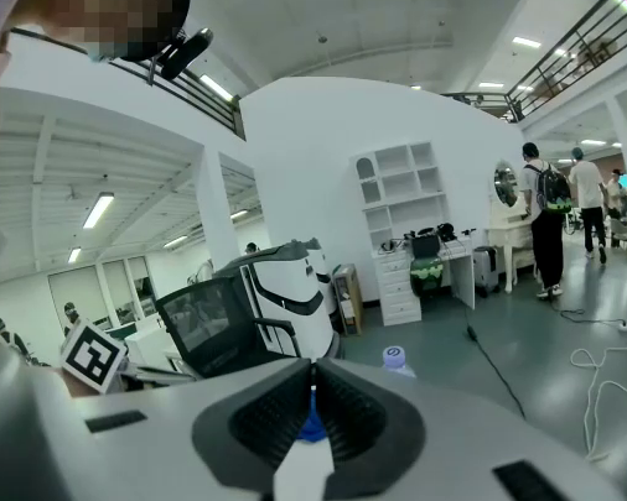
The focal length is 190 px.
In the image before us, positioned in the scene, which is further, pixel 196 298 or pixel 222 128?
pixel 222 128

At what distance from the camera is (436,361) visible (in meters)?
1.06

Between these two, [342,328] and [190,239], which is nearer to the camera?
[342,328]

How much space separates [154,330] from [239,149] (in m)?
3.49

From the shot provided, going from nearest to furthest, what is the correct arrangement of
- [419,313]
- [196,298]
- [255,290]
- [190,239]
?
[196,298] → [255,290] → [419,313] → [190,239]

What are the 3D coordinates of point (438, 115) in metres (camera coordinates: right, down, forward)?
(1.550, -1.737, 1.842)

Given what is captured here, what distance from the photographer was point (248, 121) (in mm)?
2491

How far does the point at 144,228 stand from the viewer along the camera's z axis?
3.53 m

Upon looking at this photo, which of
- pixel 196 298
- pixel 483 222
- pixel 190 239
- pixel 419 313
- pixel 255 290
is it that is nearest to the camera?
pixel 196 298

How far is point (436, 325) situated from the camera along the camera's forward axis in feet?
4.87

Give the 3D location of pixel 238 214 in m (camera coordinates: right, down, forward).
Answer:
(-1.862, -0.914, 4.478)

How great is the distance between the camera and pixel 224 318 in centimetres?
102.5

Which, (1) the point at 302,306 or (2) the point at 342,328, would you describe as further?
(2) the point at 342,328

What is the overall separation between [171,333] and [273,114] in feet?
9.44

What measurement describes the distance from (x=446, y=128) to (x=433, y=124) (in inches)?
7.21

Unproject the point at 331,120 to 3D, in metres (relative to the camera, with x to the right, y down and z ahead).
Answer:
(0.227, -1.684, 2.176)

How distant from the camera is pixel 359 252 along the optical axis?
7.458ft

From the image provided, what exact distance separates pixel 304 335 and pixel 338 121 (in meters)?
2.46

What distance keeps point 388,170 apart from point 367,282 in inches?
54.21

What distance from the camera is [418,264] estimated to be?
60.61 inches

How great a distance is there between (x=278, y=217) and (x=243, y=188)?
1.84 metres

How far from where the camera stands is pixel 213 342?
2.977 ft

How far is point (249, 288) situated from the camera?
3.818ft
